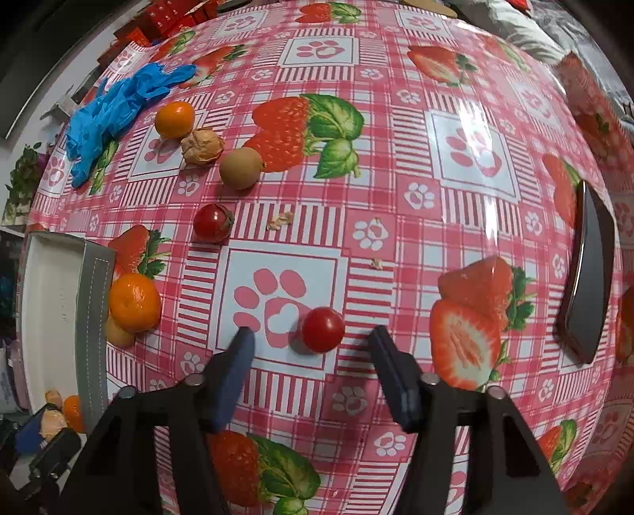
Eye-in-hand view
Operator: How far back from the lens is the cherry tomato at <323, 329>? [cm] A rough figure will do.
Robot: Its depth is about 11 cm.
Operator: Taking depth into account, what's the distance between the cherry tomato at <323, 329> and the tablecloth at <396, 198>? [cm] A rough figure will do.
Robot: Best guess: 9 cm.
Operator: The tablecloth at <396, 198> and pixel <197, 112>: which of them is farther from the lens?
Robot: Pixel <197, 112> is the more distant one.
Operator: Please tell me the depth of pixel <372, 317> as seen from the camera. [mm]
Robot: I'd say 128 mm.
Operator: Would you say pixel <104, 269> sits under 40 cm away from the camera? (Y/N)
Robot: Y
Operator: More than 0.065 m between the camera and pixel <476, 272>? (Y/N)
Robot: Y
